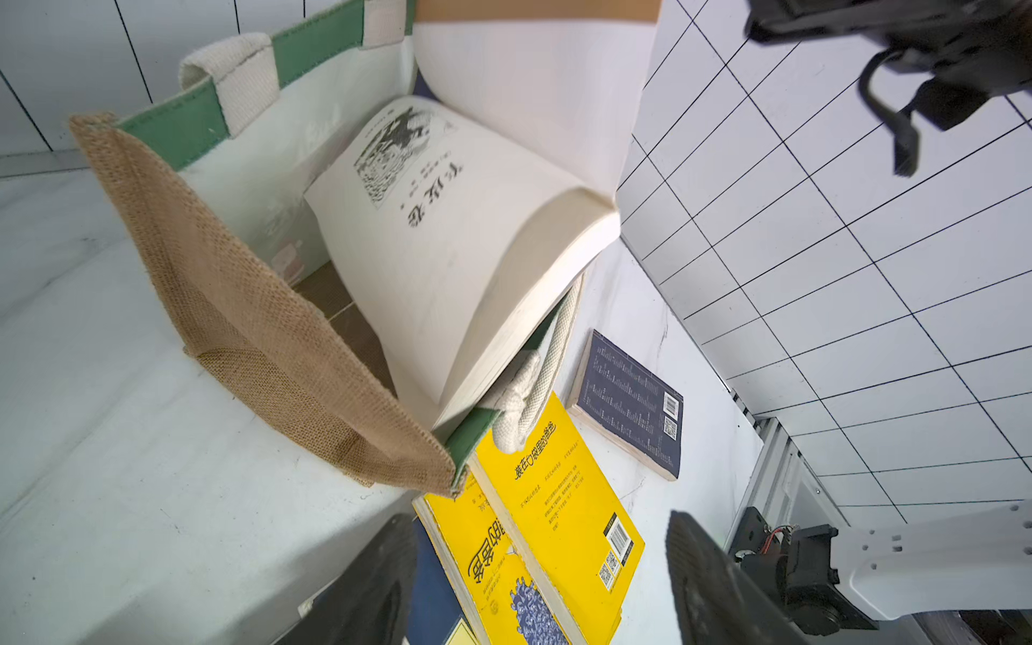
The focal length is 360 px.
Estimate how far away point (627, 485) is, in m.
0.465
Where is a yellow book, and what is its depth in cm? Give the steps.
Position in the image: (503, 606)
Edge pixels: (455, 591), (519, 556)
Size in pixels = sqrt((519 - 455)**2 + (591 - 556)**2) = 73 px
True size ~ 6.3 cm
Distance from the camera = focal length * true size / size in pixels = 360 * 6.3 / 73 = 31.1 cm
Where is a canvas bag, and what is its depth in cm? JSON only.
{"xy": [206, 169], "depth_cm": 17.8}
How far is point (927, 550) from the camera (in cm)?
31.7
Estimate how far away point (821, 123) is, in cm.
49.4
